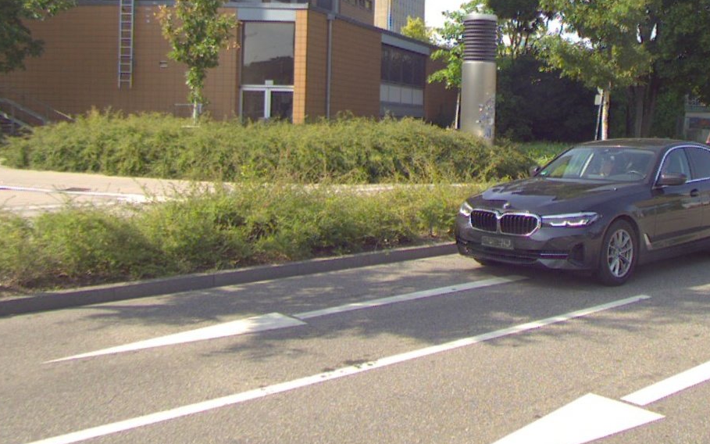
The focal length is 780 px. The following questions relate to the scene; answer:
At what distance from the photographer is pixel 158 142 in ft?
60.9

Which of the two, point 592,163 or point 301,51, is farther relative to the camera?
point 301,51

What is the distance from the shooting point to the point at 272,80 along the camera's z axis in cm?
2622

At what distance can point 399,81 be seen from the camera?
110 ft

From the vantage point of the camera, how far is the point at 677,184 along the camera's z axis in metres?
8.54

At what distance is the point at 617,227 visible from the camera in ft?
25.3

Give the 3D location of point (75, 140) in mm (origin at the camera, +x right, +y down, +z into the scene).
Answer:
(-6862, -1964, 19371)

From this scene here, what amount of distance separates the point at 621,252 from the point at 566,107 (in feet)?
126

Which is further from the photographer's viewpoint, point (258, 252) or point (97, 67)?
point (97, 67)

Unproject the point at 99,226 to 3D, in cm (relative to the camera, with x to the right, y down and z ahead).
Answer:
(-246, 3, 768)

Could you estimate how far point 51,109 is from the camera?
2807 centimetres

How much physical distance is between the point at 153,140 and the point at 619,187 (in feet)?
42.7

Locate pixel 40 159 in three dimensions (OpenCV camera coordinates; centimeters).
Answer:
(-785, -153, 1976)

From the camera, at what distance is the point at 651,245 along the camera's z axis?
8.17m

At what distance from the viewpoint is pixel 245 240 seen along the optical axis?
8.44m

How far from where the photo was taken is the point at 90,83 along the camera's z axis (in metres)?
27.6

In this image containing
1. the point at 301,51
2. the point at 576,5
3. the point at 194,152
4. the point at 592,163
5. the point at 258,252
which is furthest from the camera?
the point at 301,51

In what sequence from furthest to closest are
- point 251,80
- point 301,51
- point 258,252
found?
point 251,80
point 301,51
point 258,252

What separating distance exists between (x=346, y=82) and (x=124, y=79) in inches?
307

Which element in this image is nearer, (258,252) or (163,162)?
(258,252)

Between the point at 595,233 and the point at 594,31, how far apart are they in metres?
6.88

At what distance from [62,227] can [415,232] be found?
4304 millimetres

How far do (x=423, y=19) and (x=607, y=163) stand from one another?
207 feet
